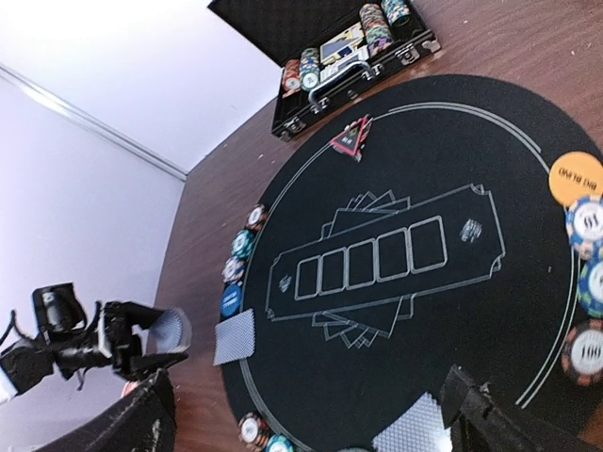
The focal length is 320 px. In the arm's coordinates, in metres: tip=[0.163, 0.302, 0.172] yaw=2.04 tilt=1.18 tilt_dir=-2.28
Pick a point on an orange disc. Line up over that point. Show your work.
Orange disc: pixel (577, 173)
Spot straight below the gripper: (466, 391)
Gap right in the image ≈ 0.135 m
Gap up in the image ≈ 0.127 m
Image right, in the arm's axes = (cos(yaw), sin(yaw)) = (cos(2.04), sin(2.04)) = (-0.452, 0.892)
Image up, in the arm's axes = (-sin(yaw), cos(yaw)) = (-0.892, -0.452)
Move = gap right × image right + gap up × image up = 0.135 × (-0.452, 0.892) + 0.127 × (-0.892, -0.452) = (-0.174, 0.063) m
Goal = tip + move = (0.163, 0.302) + (-0.174, 0.063) = (-0.011, 0.365) m
Length of the move = √((-0.174)² + 0.063²) = 0.185 m
Lined up already (within 0.02 m)? 0.185 ≥ 0.02, so no
